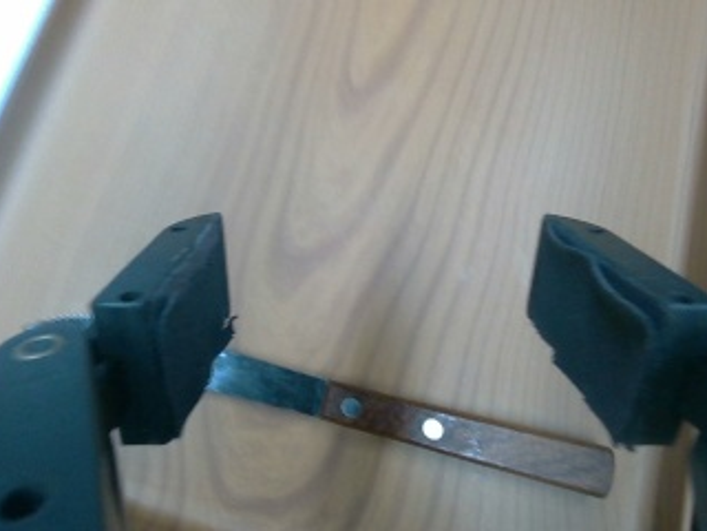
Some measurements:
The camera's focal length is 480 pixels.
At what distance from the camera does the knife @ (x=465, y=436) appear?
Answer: 0.166 m.
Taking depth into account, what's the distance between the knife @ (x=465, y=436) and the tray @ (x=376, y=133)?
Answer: 0.118 m.
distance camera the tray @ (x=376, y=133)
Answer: 0.191 m.
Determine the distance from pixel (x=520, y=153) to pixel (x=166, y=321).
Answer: 0.161 m.
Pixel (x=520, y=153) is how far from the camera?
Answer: 0.192 m.
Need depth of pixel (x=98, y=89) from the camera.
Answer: 0.190 m.
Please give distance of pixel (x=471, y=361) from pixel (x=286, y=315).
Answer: 0.069 m.
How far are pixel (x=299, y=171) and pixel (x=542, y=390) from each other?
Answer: 0.121 m.
